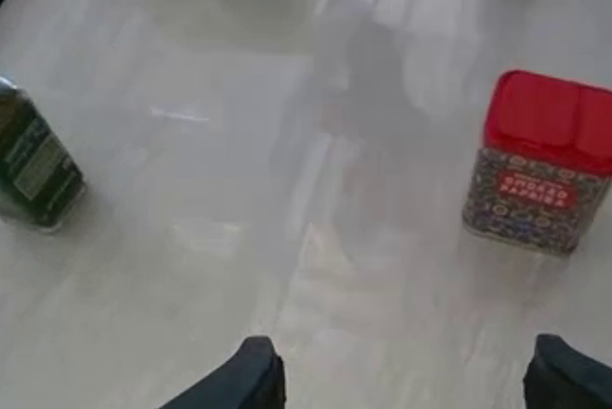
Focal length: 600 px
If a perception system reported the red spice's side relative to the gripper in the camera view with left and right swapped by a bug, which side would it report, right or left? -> left
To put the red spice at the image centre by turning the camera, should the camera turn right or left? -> right
